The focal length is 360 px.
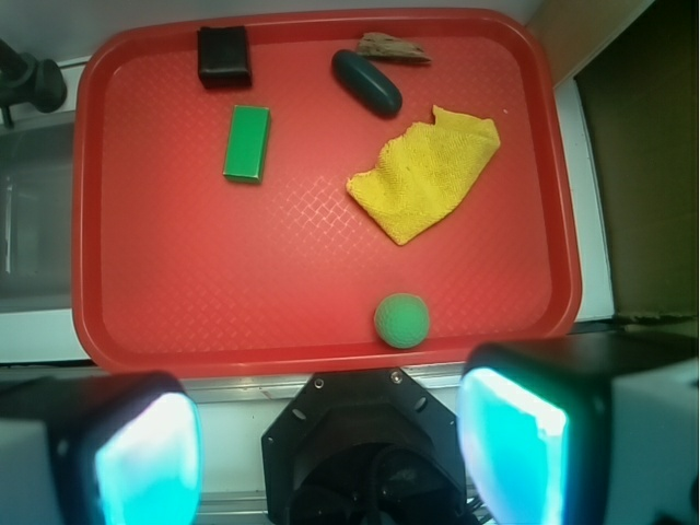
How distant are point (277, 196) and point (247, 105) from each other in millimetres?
83

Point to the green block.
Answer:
(247,143)

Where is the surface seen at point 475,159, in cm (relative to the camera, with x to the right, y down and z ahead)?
(11.3, -8.6, 28.1)

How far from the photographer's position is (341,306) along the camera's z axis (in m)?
0.28

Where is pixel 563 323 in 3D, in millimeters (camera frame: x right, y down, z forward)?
(179, 43, 270)

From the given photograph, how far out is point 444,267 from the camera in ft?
0.94

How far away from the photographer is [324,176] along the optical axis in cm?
29.2

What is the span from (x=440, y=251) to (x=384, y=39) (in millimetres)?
183

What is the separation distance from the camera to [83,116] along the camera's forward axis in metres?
0.28

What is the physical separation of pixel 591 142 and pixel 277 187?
27.5 cm

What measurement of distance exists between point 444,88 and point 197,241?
241 millimetres

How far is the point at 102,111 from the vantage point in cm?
29.3

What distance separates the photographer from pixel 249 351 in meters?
0.28

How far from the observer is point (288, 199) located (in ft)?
0.95

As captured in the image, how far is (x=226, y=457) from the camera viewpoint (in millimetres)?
276
